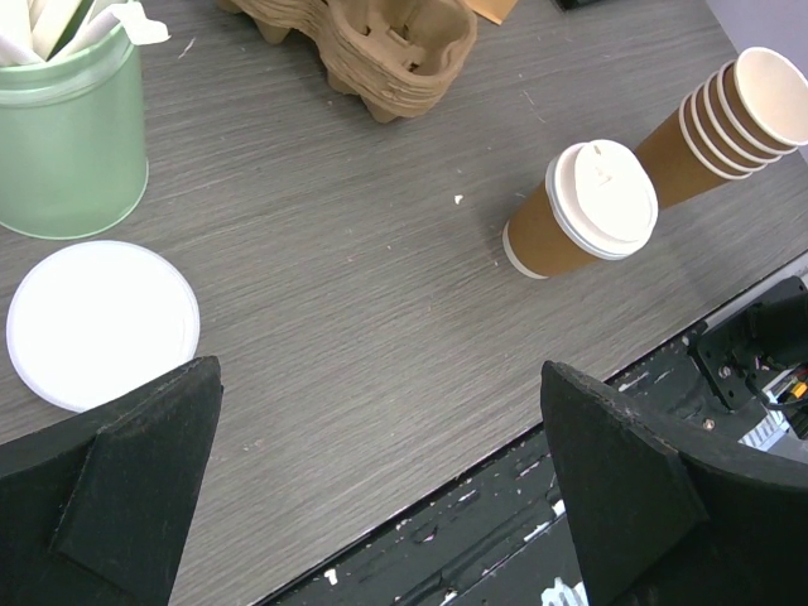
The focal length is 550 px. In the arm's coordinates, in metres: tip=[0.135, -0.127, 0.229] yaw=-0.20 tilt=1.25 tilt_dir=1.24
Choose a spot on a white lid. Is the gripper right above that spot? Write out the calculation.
White lid: pixel (104, 308)
Going straight down, the gripper lands at: (258, 449)
Error right in the picture ~ -0.093 m
Error up in the picture ~ 0.063 m
Picture right, in the arm's axes = (cos(yaw), sin(yaw)) = (cos(-0.20), sin(-0.20)) = (0.980, -0.199)
Picture up, in the arm's axes = (-sin(yaw), cos(yaw)) = (0.199, 0.980)
Move = error right * picture right + error up * picture up = -0.093 * (0.980, -0.199) + 0.063 * (0.199, 0.980) = (-0.079, 0.080) m
Target = tip + move = (0.135, -0.127) + (-0.079, 0.080) = (0.056, -0.047) m
Length of the move = sqrt((-0.079)**2 + 0.080**2) = 0.112 m
Lined up (within 0.02 m)? 0.112 >= 0.02, so no
